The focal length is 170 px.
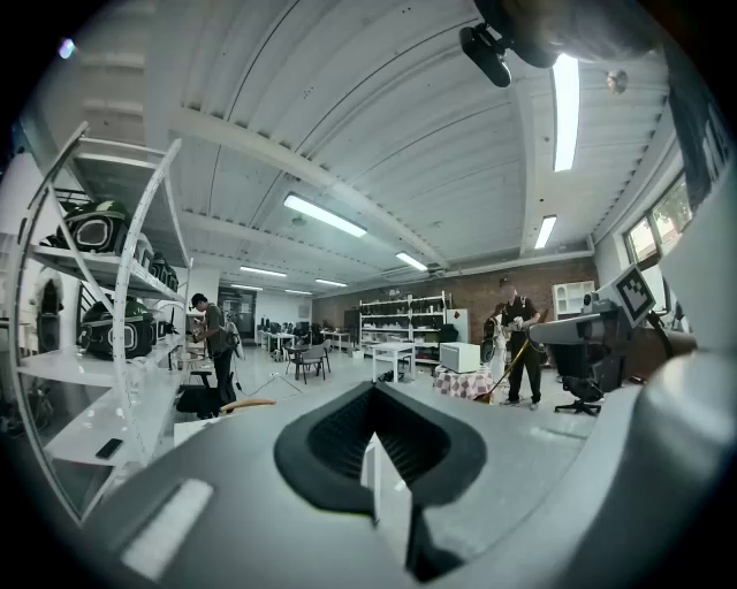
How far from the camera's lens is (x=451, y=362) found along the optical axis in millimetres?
1634

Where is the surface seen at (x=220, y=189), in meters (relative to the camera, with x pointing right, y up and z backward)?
(-1.957, 1.404, -1.655)

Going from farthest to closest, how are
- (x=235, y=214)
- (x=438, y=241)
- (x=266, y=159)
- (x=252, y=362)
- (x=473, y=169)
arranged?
(x=252, y=362) > (x=438, y=241) > (x=235, y=214) > (x=473, y=169) > (x=266, y=159)

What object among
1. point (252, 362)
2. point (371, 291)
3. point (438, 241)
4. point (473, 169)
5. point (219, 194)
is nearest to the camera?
point (473, 169)

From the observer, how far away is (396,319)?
505.2 cm

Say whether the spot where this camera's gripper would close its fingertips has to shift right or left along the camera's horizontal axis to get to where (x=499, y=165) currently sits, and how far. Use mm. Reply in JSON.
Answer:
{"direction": "right", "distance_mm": 1401}

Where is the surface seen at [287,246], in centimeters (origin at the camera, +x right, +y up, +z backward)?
(-168.1, 100.4, -330.4)

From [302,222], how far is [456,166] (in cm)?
193.9

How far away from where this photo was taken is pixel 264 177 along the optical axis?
164.5cm

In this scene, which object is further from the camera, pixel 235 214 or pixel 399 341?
pixel 399 341

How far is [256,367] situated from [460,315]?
5.09 m

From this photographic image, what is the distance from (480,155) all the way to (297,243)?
3400 mm

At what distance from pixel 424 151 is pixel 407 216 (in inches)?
47.93

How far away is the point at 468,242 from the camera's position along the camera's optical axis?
3332mm

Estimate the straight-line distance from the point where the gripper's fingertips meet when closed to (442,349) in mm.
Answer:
2050

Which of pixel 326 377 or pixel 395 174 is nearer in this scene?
pixel 395 174

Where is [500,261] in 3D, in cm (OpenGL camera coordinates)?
(332.2, 86.4, -377.7)

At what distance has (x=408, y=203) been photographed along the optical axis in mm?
2240

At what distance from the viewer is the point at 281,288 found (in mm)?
5374

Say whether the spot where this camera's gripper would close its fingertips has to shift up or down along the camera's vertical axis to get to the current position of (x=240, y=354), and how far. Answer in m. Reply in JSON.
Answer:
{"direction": "down", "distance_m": 0.777}

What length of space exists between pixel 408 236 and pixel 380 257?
4.867 feet

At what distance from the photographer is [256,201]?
2054 mm

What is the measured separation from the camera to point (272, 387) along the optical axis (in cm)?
267.7

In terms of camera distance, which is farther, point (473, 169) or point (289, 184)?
point (289, 184)

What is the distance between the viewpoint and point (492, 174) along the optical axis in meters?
1.51

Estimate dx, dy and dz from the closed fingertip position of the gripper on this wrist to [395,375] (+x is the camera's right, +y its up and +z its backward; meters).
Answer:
(0.450, -1.356, -2.772)

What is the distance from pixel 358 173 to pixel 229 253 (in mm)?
3963
